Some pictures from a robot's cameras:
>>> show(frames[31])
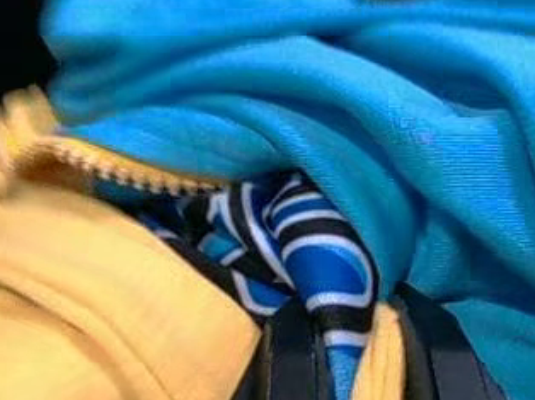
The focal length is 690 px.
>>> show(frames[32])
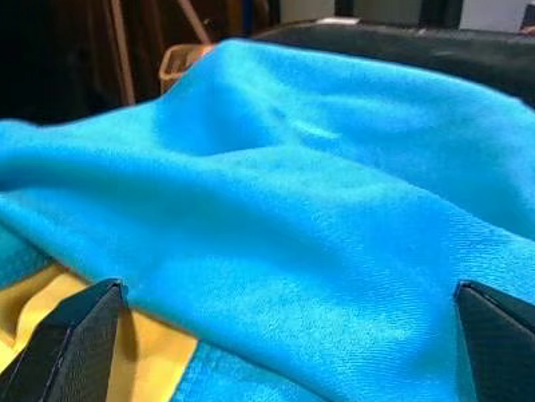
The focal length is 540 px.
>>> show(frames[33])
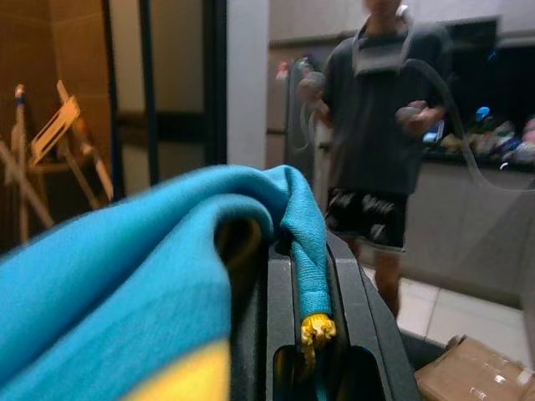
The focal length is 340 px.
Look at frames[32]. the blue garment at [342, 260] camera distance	0.111 meters
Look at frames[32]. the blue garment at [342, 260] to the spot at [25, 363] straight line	0.062 meters
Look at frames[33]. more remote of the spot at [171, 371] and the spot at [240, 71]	The spot at [240, 71]
